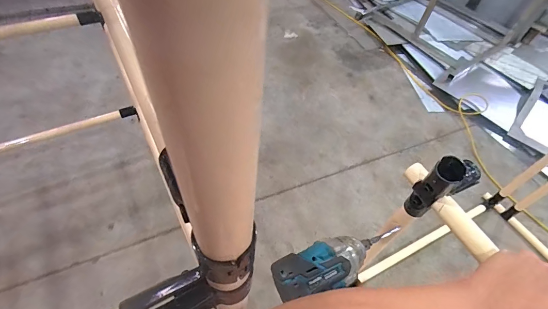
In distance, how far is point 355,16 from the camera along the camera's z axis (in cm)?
182.5

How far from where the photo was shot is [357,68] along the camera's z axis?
1636 mm

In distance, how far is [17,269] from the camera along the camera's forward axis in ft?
3.136

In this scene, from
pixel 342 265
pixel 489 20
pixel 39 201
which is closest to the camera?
pixel 342 265

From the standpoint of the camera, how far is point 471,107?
148.3 centimetres

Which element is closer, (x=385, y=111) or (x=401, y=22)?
(x=385, y=111)

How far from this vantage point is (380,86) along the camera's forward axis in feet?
5.142

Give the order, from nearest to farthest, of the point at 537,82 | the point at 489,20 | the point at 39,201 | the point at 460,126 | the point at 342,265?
1. the point at 342,265
2. the point at 39,201
3. the point at 460,126
4. the point at 537,82
5. the point at 489,20

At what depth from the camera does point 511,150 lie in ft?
4.457

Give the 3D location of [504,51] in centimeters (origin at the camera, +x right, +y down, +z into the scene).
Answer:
(139.0, -61.8, 182.0)

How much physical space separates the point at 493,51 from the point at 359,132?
114.3cm

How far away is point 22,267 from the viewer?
3.151ft

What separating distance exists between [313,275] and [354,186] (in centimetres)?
88.1

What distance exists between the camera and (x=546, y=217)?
119.8cm

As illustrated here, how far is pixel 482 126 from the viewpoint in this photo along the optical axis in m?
1.443

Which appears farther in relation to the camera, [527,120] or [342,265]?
[527,120]

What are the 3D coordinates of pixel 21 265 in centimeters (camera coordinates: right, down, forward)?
(-80.2, 35.4, 96.0)

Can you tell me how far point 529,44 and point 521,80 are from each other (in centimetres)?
44.2

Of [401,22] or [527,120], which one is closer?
[527,120]

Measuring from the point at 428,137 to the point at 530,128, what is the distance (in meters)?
0.492

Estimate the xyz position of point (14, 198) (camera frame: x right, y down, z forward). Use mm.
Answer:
(-871, 146, 1011)

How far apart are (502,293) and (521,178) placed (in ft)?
3.410

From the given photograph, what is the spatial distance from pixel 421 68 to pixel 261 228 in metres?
1.266
